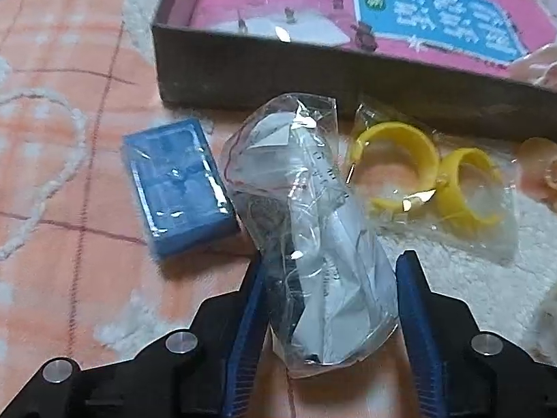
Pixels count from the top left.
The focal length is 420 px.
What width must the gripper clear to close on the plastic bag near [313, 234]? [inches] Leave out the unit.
1.2

